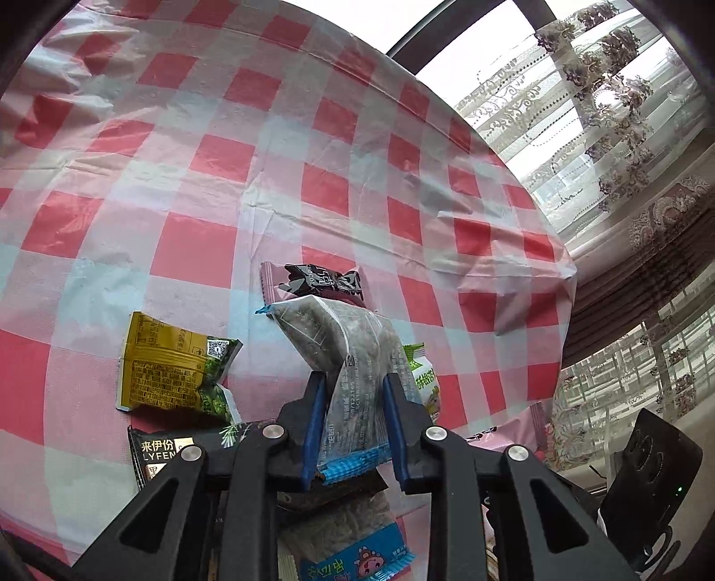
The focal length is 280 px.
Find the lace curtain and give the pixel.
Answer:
[617, 116]

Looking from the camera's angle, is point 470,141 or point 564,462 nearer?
point 470,141

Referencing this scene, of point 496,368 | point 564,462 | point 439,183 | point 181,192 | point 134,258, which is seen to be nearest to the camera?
point 134,258

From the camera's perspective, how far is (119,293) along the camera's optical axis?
11.7 cm

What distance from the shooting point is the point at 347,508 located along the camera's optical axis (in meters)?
0.125

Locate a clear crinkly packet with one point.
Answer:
[353, 353]

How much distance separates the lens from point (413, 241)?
1.072 feet

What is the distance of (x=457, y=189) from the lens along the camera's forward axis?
374 millimetres

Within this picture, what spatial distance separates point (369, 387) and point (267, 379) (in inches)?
2.89

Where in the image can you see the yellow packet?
(166, 371)

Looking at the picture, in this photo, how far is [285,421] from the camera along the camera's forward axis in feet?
0.280

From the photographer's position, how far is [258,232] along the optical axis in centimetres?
20.1

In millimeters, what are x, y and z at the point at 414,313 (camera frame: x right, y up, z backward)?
(62, -5, -272)

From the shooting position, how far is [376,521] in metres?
0.127

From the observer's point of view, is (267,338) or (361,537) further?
(267,338)

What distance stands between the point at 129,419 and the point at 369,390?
0.121 metres

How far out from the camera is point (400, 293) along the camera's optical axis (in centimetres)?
27.3

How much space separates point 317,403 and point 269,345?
82 mm

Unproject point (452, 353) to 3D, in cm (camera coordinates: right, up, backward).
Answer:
(10.8, -4.8, -28.3)

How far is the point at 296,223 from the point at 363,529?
0.234 meters
